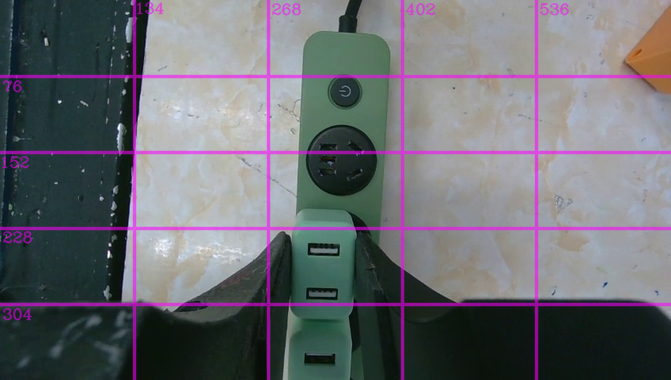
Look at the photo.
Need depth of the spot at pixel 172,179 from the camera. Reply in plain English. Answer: The depth is 0.206 m.
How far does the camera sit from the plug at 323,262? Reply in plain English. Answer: It's roughly 0.132 m from the lens.
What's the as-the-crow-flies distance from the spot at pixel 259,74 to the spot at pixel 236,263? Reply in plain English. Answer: Roughly 0.115 m.
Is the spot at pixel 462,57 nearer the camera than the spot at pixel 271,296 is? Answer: no
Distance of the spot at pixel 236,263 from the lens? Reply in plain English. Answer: Around 0.211 m.
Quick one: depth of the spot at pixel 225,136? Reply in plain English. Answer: Roughly 0.205 m from the viewpoint.
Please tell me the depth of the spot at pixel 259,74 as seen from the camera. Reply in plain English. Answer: The camera is 0.203 m from the spot at pixel 259,74.
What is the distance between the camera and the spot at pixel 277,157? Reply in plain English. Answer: It's about 0.207 m away.
